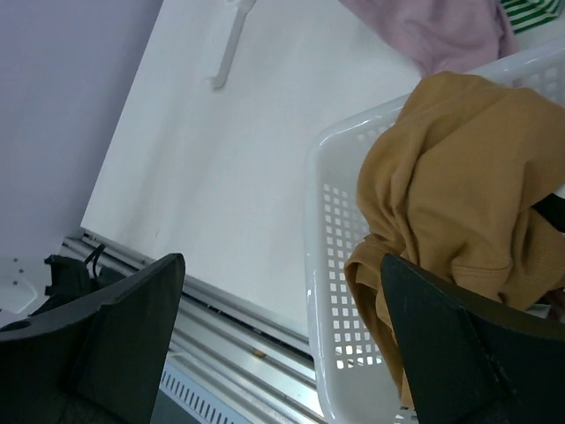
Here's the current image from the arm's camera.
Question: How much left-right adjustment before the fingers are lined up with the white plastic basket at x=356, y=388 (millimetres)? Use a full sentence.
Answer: Taken left-right from the claw, the white plastic basket at x=356, y=388 is located 57 mm to the right.

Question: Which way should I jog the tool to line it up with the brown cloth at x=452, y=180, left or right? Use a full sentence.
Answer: The lateral correction needed for the brown cloth at x=452, y=180 is to the right.

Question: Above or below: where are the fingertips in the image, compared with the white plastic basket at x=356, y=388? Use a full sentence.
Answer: In the image, the fingertips are above the white plastic basket at x=356, y=388.

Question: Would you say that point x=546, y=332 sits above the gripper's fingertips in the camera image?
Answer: No.

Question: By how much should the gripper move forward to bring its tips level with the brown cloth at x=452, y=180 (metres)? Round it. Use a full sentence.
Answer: Along the gripper's pointing direction, the brown cloth at x=452, y=180 lies ahead of the fingertips by 0.08 m.

